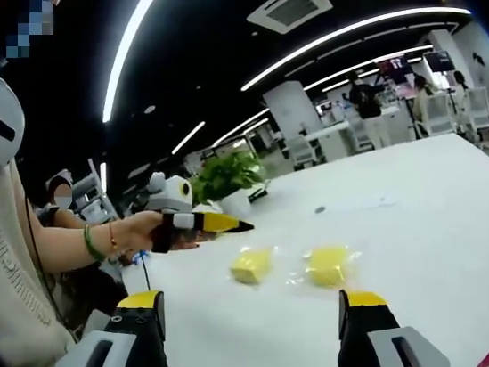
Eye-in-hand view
Question: Depth of the round block at (328, 265) from the viewer? Use millimeters.
Answer: 307 mm.

Question: Width of the squarer block at (251, 265) greater than 130 mm? Return a boolean.
Answer: False

Question: Which is farther away in this picture, the squarer block at (251, 265) or the potted plant?
Answer: The potted plant.

